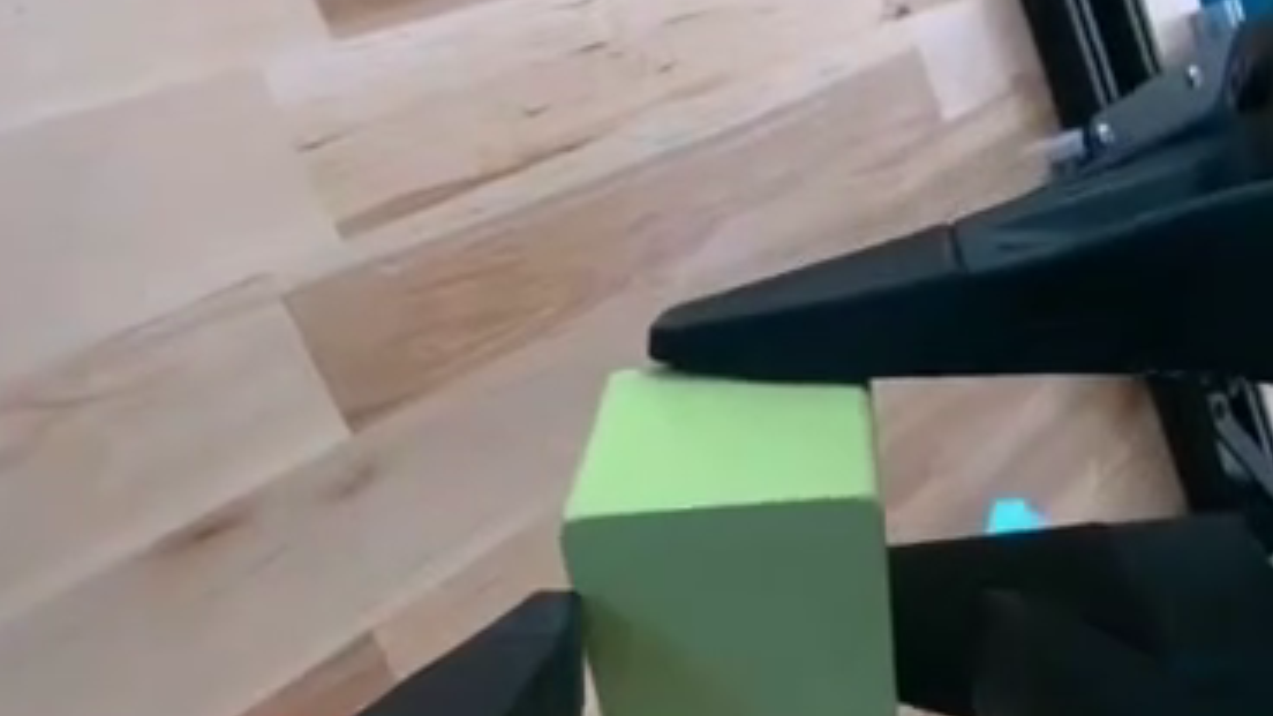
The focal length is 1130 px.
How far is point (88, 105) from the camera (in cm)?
24.2
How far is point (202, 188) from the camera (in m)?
0.257
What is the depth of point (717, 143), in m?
0.367
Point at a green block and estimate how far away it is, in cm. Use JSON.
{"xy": [731, 565], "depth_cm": 11.1}
